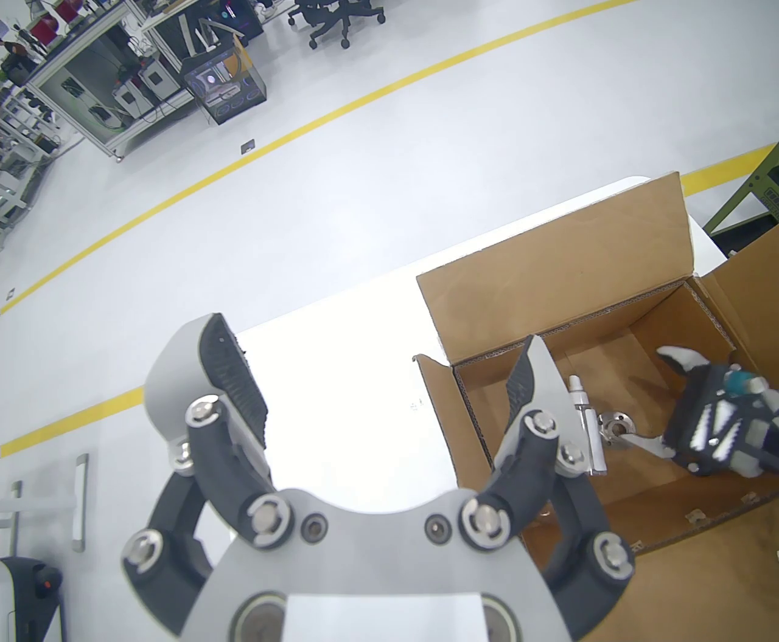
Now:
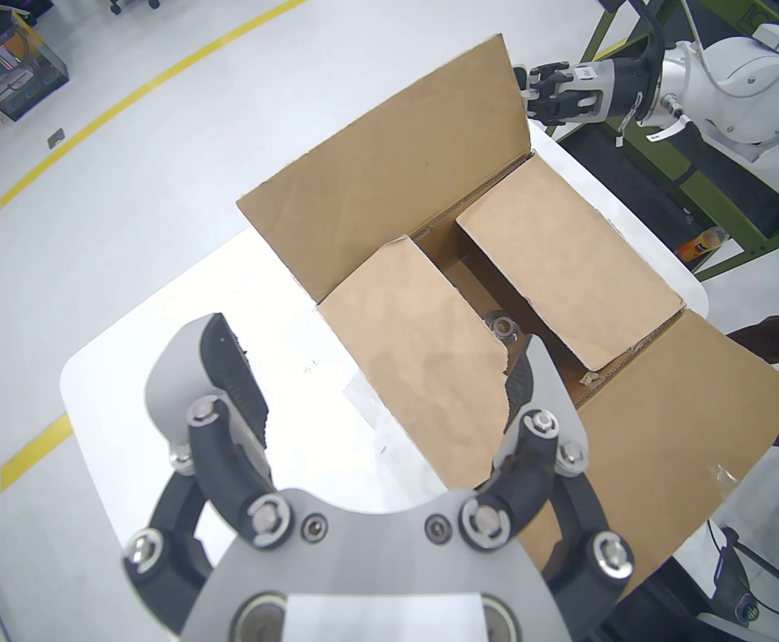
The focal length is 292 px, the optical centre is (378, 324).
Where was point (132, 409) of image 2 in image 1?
[269, 388]
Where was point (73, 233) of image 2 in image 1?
[244, 225]
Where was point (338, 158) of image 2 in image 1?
[505, 257]
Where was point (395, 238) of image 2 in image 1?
[532, 331]
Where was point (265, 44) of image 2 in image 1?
[433, 92]
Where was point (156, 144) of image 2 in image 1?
[323, 167]
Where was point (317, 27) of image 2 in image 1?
[484, 80]
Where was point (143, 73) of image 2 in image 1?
[326, 105]
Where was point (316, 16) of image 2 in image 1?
[486, 69]
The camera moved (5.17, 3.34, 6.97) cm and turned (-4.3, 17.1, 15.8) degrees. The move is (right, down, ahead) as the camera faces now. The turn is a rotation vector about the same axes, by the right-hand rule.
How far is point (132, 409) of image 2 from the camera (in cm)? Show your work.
Match in image 1: (269, 388)
Lens distortion: too large to triangulate
Depth ≈ 46.4 cm
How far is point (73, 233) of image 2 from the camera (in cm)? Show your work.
Match in image 1: (244, 225)
Lens distortion: too large to triangulate
Depth ≈ 131.2 cm
